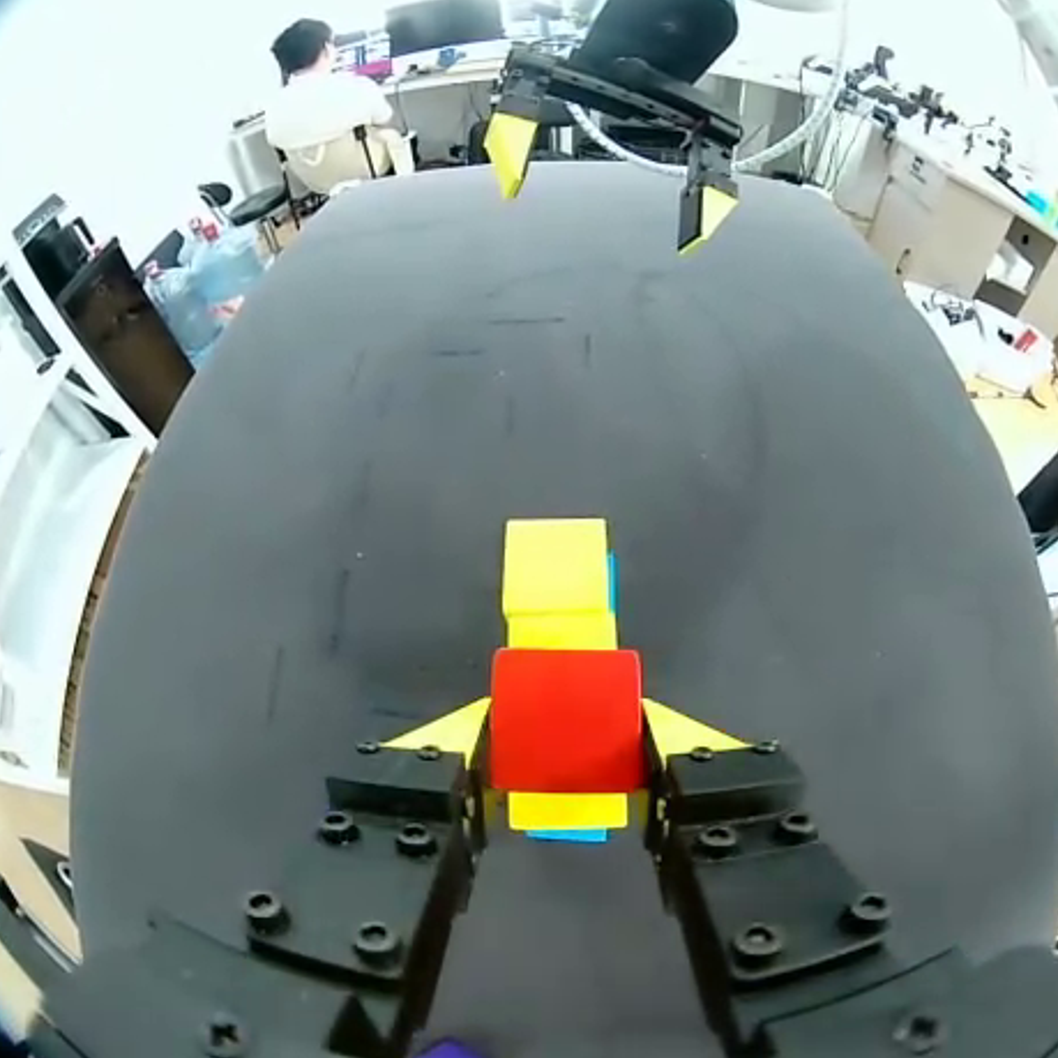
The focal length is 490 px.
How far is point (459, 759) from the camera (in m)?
0.081
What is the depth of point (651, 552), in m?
0.244
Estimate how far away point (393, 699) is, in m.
0.208
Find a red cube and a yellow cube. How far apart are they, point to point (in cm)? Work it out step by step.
Red cube: pixel (565, 720), depth: about 10.2 cm
Yellow cube: pixel (556, 570), depth: about 14.2 cm
Difference across the image: about 3.0 cm
Depth difference = 14.2 - 10.2 = 4.0 cm
Total distance = sqrt(difference across the image^2 + depth difference^2) = sqrt(3.0^2 + 4.0^2) = 5.0 cm
